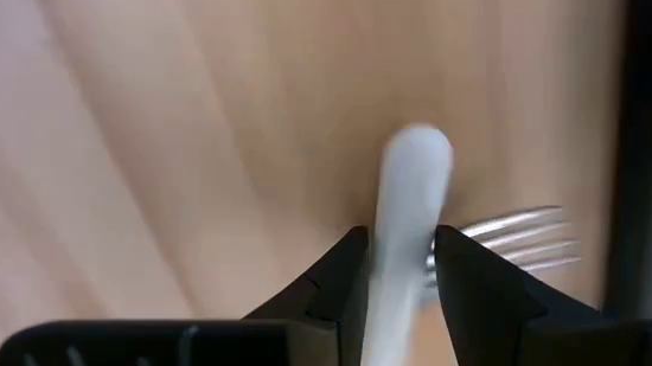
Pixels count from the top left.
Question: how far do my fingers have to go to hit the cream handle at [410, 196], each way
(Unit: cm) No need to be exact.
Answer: Right by 0 cm, then up by 1 cm, then forward by 0 cm.

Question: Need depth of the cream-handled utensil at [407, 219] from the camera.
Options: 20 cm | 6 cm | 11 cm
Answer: 11 cm

